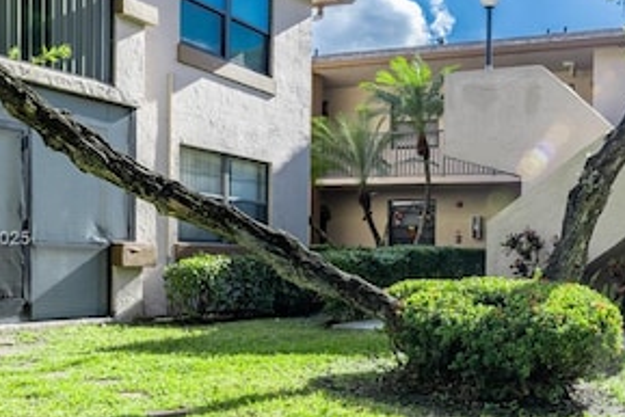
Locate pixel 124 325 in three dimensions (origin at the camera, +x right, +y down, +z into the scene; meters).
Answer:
(-2.63, 1.72, 10.32)

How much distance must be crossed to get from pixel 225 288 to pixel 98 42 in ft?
13.2

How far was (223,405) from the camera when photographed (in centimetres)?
510

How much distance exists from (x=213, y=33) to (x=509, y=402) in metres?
9.49

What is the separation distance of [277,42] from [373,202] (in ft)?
27.4

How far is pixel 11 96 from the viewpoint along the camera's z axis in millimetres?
4912

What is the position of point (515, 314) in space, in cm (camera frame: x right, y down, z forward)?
(153, 80, 478)

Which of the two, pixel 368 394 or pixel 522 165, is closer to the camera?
pixel 368 394

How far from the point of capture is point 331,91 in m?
23.1

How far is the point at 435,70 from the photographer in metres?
20.3

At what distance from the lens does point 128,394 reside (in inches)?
221

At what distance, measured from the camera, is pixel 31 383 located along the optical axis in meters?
6.00

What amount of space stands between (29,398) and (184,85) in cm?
725

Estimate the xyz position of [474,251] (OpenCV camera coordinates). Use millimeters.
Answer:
(3566, 951, 14088)

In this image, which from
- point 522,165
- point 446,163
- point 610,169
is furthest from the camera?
point 446,163

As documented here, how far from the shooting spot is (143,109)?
11.2 meters

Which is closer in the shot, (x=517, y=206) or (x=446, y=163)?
(x=517, y=206)

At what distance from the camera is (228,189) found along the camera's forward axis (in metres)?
12.8

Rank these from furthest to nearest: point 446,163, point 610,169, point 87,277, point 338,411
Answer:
point 446,163 > point 87,277 > point 610,169 > point 338,411

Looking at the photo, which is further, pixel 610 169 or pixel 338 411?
pixel 610 169

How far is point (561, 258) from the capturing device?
6503 millimetres

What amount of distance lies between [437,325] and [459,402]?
637 mm

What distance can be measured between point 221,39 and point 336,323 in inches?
226
